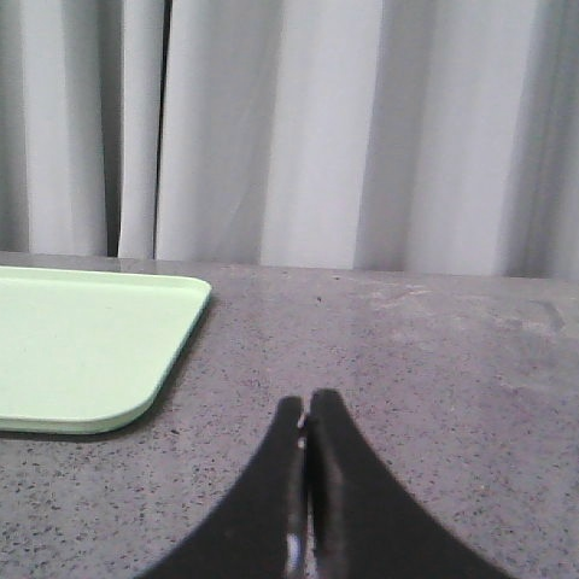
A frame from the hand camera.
measured depth of the tray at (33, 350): 16.7 inches.
side offset from the fingertips to the tray: Left: 7.7 inches.
